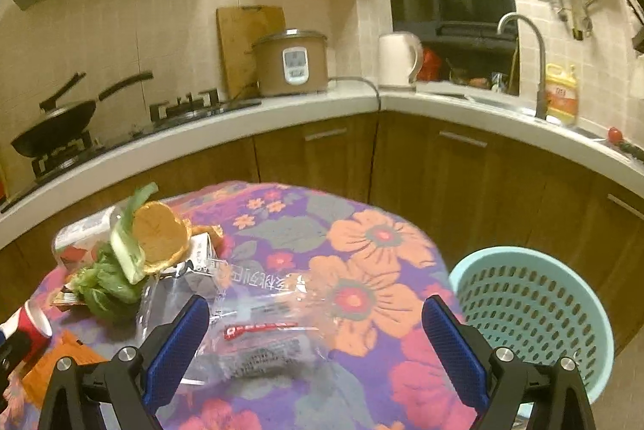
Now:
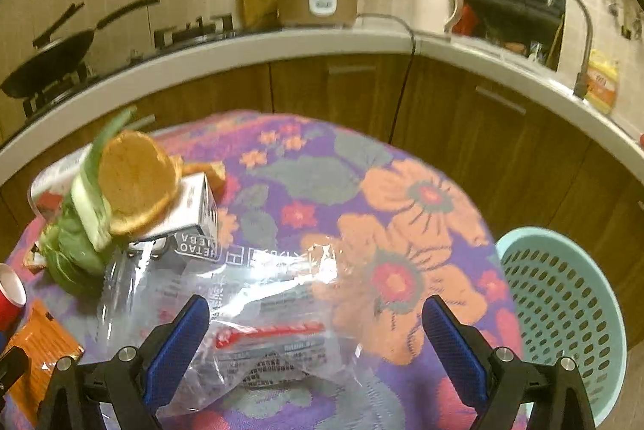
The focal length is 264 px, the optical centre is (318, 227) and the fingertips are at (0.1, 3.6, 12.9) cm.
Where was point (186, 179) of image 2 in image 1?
[194, 237]
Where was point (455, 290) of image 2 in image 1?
[403, 301]
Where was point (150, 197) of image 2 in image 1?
[169, 250]
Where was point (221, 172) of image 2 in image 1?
[220, 233]
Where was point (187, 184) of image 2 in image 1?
[196, 241]
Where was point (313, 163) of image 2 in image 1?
[291, 222]
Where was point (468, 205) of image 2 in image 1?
[419, 238]
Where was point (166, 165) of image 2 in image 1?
[181, 226]
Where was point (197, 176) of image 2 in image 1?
[202, 235]
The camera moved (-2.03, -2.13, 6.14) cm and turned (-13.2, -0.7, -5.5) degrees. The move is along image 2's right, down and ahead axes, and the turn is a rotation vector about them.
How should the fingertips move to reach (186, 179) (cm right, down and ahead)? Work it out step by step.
In image 1: (194, 237)
Lens distortion: too large to triangulate
Estimated depth ≈ 17.2 cm
Right of the camera ≈ -9.6 cm
Down from the camera ≈ -3.5 cm
Offset = (right, down, depth) − fingertips = (-9.6, -3.5, 17.2) − (0.1, 3.6, 12.9) = (-9.7, -7.1, 4.3) cm
Between the fingers? no
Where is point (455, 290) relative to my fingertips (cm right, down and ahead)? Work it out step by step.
In image 1: (403, 301)
Lens distortion: too large to triangulate
Estimated depth ≈ 14.9 cm
Right of the camera ≈ 8.8 cm
Down from the camera ≈ 4.0 cm
Offset = (right, down, depth) − fingertips = (8.8, 4.0, 14.9) − (0.1, 3.6, 12.9) = (8.7, 0.4, 2.0) cm
Between the fingers? no
